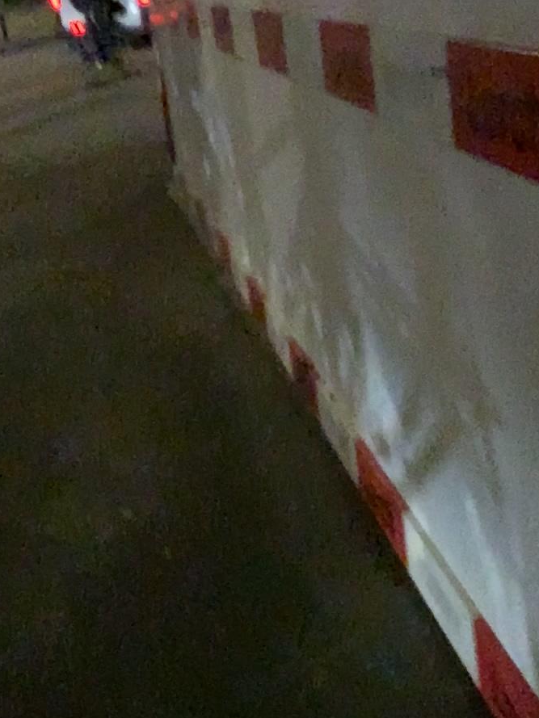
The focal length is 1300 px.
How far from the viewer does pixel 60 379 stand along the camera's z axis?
454 cm

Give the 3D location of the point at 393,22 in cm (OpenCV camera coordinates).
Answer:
(20, -55, 215)

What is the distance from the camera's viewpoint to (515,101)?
1.60 metres

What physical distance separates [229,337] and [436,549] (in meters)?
2.43

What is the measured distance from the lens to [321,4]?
276cm

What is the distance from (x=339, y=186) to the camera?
291 cm

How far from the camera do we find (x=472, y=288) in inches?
78.3

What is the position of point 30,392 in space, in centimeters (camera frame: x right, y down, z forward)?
(-81, 11, 446)

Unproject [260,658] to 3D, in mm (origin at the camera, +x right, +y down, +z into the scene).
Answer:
(-18, 583, 2500)

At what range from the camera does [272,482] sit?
11.0 ft

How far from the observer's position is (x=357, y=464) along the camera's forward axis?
3.07 meters

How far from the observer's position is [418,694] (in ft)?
7.56

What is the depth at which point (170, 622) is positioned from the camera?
8.85 feet
